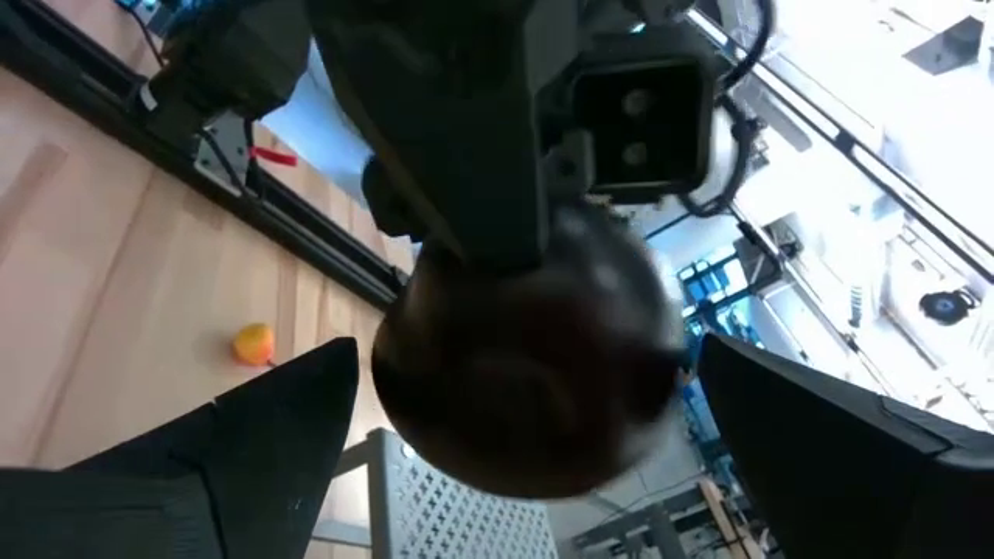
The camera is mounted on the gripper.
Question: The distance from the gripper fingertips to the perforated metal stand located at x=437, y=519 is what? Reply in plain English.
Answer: The gap between the jaw tips and the perforated metal stand located at x=437, y=519 is about 0.248 m.

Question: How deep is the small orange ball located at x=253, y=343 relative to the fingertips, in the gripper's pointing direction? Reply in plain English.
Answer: Counting only the direction the gripper points, the small orange ball located at x=253, y=343 is ahead of the jaw tips by 0.272 m.

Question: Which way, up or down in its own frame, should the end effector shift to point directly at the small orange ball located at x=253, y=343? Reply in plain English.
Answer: To aim directly at the small orange ball located at x=253, y=343, the end effector must shift, in its own frame, down.

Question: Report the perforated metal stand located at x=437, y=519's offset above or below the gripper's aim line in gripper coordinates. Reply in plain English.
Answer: For the arm to point straight at the perforated metal stand located at x=437, y=519, its up/down shift in the gripper's frame is 0.196 m down.

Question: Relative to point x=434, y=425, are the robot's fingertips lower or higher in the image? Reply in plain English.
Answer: The robot's fingertips are higher in the image.

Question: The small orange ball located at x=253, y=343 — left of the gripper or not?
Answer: Yes.

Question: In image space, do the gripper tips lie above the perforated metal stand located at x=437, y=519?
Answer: Yes.

